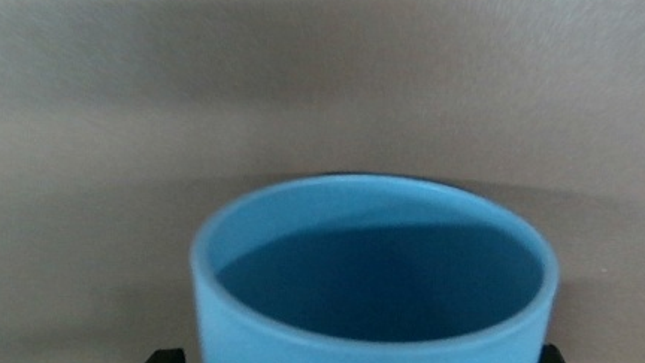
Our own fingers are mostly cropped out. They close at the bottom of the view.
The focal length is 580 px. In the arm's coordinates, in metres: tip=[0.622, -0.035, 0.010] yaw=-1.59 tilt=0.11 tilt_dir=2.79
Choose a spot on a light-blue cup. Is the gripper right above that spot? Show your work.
Light-blue cup: pixel (374, 308)
Spot straight below the gripper: (359, 348)
Error right in the picture ≈ 0.005 m
Error up in the picture ≈ 0.013 m
Picture right, in the arm's axes = (cos(yaw), sin(yaw)) = (cos(-1.59), sin(-1.59)) = (-0.019, -1.000)
Picture up, in the arm's axes = (-sin(yaw), cos(yaw)) = (1.000, -0.019)
Move = error right * picture right + error up * picture up = 0.005 * (-0.019, -1.000) + 0.013 * (1.000, -0.019) = (0.013, -0.005) m
Target = tip + move = (0.622, -0.035) + (0.013, -0.005) = (0.635, -0.040) m
Length of the move = sqrt(0.013^2 + (-0.005)^2) = 0.014 m
Lined up (within 0.02 m)? 0.014 < 0.02, so yes
